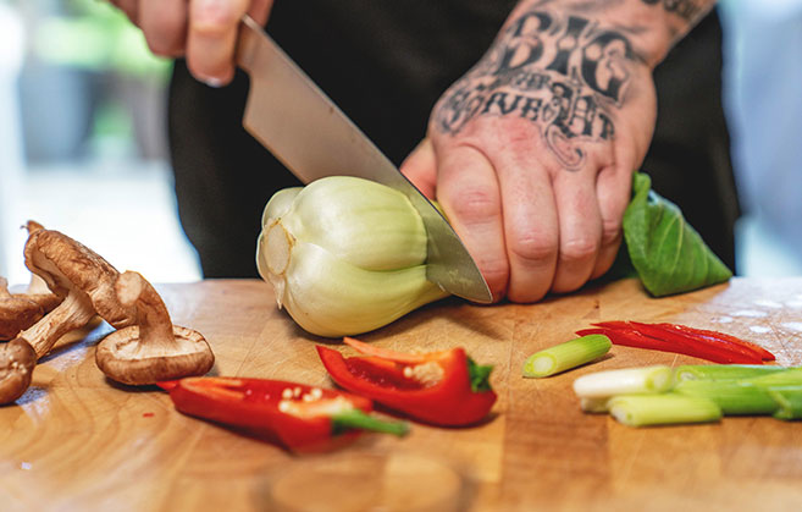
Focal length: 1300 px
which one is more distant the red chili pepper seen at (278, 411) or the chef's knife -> the chef's knife
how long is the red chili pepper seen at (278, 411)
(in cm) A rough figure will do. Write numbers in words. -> ten centimetres
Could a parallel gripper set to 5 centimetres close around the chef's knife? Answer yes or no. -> yes
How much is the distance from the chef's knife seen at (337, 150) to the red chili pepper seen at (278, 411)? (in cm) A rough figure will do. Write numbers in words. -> twenty centimetres
